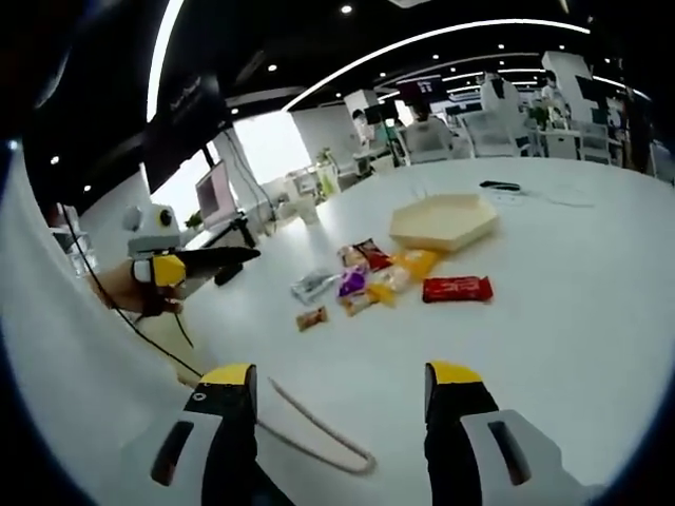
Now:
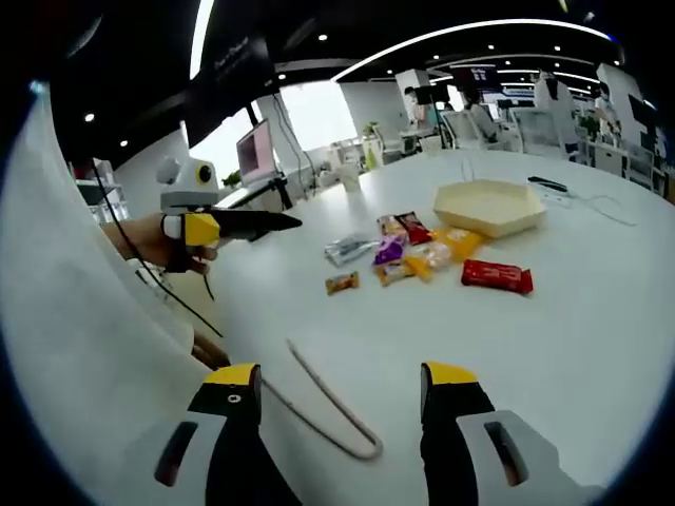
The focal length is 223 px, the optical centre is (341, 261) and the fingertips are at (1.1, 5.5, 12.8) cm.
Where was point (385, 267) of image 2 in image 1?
[350, 298]
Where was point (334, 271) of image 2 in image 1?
[303, 307]
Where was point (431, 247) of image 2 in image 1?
[391, 272]
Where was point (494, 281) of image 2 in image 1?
[453, 295]
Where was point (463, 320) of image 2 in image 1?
[429, 336]
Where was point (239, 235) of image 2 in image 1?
[205, 272]
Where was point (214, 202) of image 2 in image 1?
[177, 245]
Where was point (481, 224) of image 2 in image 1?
[436, 241]
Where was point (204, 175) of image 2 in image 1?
[165, 219]
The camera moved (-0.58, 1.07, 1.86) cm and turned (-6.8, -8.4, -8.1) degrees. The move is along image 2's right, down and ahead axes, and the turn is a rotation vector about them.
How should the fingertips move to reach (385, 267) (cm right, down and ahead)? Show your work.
Same point in image 1: (350, 298)
Lens distortion: small
Without the rotation = (350, 298) rotated by (6.8, 8.4, 8.1) degrees = (379, 275)
Parallax in y = 275 - 267 = 8 px, too small to triangulate
Estimated depth: about 27.5 cm
Right of the camera = (x - centre x) * depth / focal length = (385 - 341) * 27.5 / 223 = 5.4 cm
Down from the camera = (y - centre y) * depth / focal length = (267 - 261) * 27.5 / 223 = 0.7 cm
Offset = (right, down, depth) - fingertips = (5.4, 0.7, 27.5) - (1.1, 5.5, 12.8) = (4.3, -4.8, 14.7) cm
Between the fingers? no
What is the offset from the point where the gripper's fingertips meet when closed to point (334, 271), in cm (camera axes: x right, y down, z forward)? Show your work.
Same point in image 1: (303, 307)
Lens distortion: small
Without the rotation = (303, 307) rotated by (6.8, 8.4, 8.1) degrees = (332, 276)
Parallax in y = 276 - 271 = 5 px, too small to triangulate
Estimated depth: about 32.2 cm
Right of the camera = (x - centre x) * depth / focal length = (334 - 341) * 32.2 / 223 = -1.0 cm
Down from the camera = (y - centre y) * depth / focal length = (271 - 261) * 32.2 / 223 = 1.4 cm
Offset = (right, down, depth) - fingertips = (-1.0, 1.4, 32.2) - (1.1, 5.5, 12.8) = (-2.1, -4.1, 19.4) cm
Between the fingers? no
